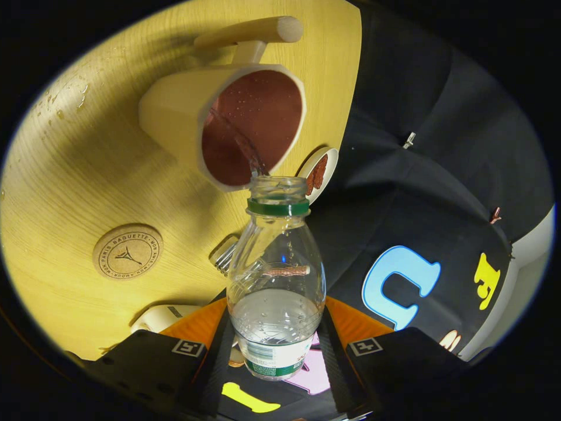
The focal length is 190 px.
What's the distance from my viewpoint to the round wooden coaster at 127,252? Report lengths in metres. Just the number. 0.158
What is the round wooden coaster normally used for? It is normally placed beneath a cup or glass to protect the surface of a table.
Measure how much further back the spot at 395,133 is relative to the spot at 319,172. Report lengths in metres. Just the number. 0.244
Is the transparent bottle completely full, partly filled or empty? The transparent bottle is partly filled.
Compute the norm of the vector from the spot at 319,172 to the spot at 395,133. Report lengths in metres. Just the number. 0.611
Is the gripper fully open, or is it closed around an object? Closed around an object
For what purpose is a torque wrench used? A torque wrench is used to tighten a fastener to a specified torque.
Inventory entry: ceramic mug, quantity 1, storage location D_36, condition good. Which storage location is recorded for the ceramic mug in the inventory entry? D_36
